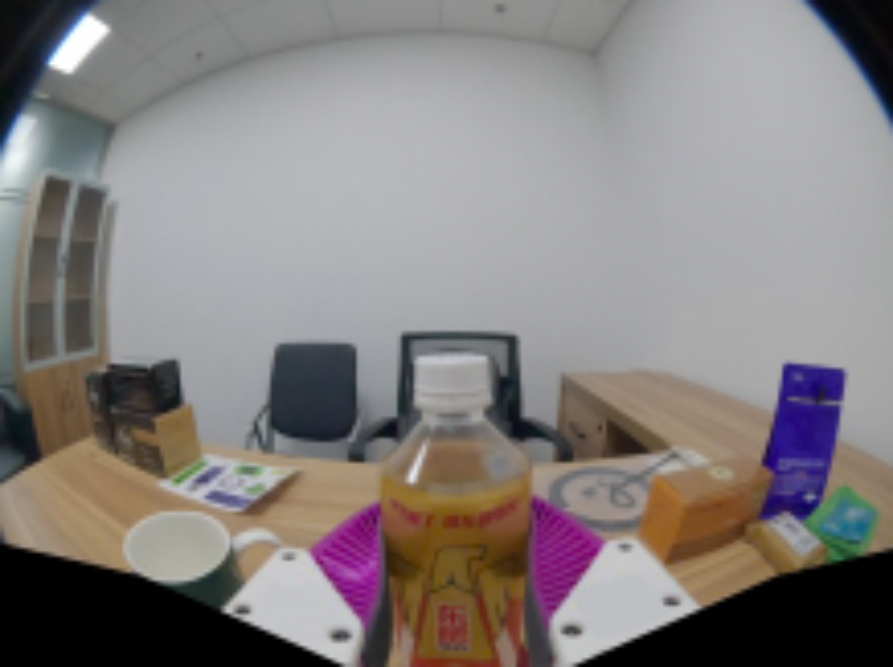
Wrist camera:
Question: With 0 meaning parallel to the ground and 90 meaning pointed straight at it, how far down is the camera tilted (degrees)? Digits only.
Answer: 5

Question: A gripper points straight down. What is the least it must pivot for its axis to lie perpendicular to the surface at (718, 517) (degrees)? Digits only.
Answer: 90

